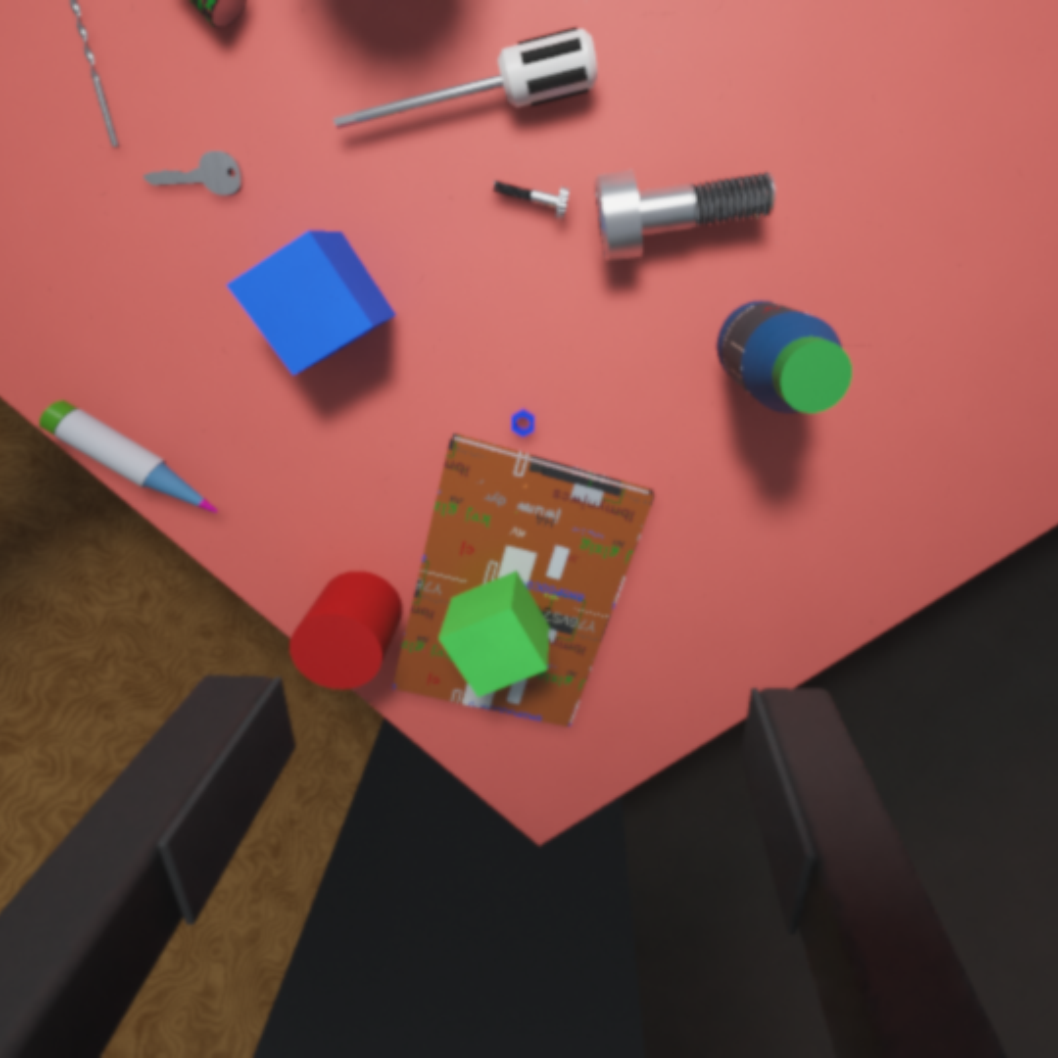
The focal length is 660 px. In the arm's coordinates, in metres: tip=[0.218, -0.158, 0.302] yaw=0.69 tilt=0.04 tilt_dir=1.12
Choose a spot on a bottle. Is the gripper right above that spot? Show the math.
Bottle: pixel (784, 357)
Going straight down, the gripper lands at: (556, 370)
Error right in the image ≈ 0.097 m
Error up in the image ≈ 0.025 m
Image right, in the arm's axes = (cos(yaw), sin(yaw)) = (cos(0.69), sin(0.69)) = (0.771, 0.637)
Image up, in the arm's axes = (-sin(yaw), cos(yaw)) = (-0.637, 0.771)
Move = error right × image right + error up × image up = 0.097 × (0.771, 0.637) + 0.025 × (-0.637, 0.771) = (0.059, 0.081) m
Target = tip + move = (0.218, -0.158) + (0.059, 0.081) = (0.277, -0.077) m
Distance to move = √(0.059² + 0.081²) = 0.100 m
Lined up (within 0.02 m)? 0.100 ≥ 0.02, so no
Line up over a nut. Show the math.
Nut: pixel (520, 430)
Going straight down, the gripper lands at: (556, 370)
Error right in the image ≈ -0.020 m
Error up in the image ≈ -0.032 m
Image right, in the arm's axes = (cos(yaw), sin(yaw)) = (cos(0.69), sin(0.69)) = (0.771, 0.637)
Image up, in the arm's axes = (-sin(yaw), cos(yaw)) = (-0.637, 0.771)
Move = error right × image right + error up × image up = -0.020 × (0.771, 0.637) + (-0.032) × (-0.637, 0.771) = (0.005, -0.037) m
Target = tip + move = (0.218, -0.158) + (0.005, -0.037) = (0.223, -0.195) m
Distance to move = √(0.005² + (-0.037)²) = 0.037 m
Lined up to begin with (within 0.02 m)? 0.037 ≥ 0.02, so no
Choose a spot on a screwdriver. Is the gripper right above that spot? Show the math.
Screwdriver: pixel (524, 77)
Going straight down, the gripper lands at: (556, 370)
Error right in the image ≈ -0.013 m
Error up in the image ≈ 0.132 m
Image right, in the arm's axes = (cos(yaw), sin(yaw)) = (cos(0.69), sin(0.69)) = (0.771, 0.637)
Image up, in the arm's axes = (-sin(yaw), cos(yaw)) = (-0.637, 0.771)
Move = error right × image right + error up × image up = -0.013 × (0.771, 0.637) + 0.132 × (-0.637, 0.771) = (-0.094, 0.093) m
Target = tip + move = (0.218, -0.158) + (-0.094, 0.093) = (0.124, -0.065) m
Distance to move = √((-0.094)² + 0.093²) = 0.132 m
Lined up (within 0.02 m)? 0.132 ≥ 0.02, so no
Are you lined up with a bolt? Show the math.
Bolt: pixel (535, 196)
Going straight down, the gripper lands at: (556, 370)
Error right in the image ≈ -0.010 m
Error up in the image ≈ 0.086 m
Image right, in the arm's axes = (cos(yaw), sin(yaw)) = (cos(0.69), sin(0.69)) = (0.771, 0.637)
Image up, in the arm's axes = (-sin(yaw), cos(yaw)) = (-0.637, 0.771)
Move = error right × image right + error up × image up = -0.010 × (0.771, 0.637) + 0.086 × (-0.637, 0.771) = (-0.062, 0.060) m
Target = tip + move = (0.218, -0.158) + (-0.062, 0.060) = (0.156, -0.098) m
Distance to move = √((-0.062)² + 0.060²) = 0.086 m
Lined up (within 0.02 m)? 0.086 ≥ 0.02, so no
